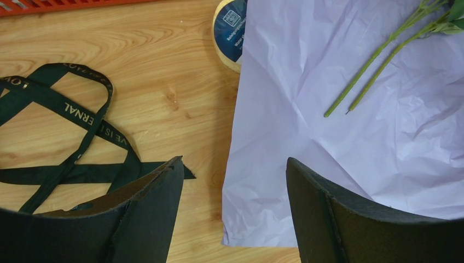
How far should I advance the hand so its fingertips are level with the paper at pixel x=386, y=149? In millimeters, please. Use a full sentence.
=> Moving straight along its axis, the tool tip reaches the level of the paper at pixel x=386, y=149 after 125 mm.
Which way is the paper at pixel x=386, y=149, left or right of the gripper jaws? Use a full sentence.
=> To grasp the paper at pixel x=386, y=149, the jaws have to slide right.
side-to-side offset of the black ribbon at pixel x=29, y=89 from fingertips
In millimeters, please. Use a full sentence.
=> In the left-right direction, the black ribbon at pixel x=29, y=89 is displaced from the claw by 261 mm left.
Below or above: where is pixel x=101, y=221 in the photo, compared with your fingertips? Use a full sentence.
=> Pixel x=101, y=221 appears below the fingertips in the photo.
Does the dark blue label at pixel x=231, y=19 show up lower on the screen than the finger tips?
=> No.
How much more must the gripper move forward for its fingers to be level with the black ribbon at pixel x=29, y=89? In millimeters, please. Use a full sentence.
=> The fingertips would come level with the black ribbon at pixel x=29, y=89 after a forward move of 149 mm.
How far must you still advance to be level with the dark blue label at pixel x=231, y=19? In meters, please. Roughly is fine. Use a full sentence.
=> The dark blue label at pixel x=231, y=19 lies ahead of the gripper tips, along the gripper axis, by 0.23 m.
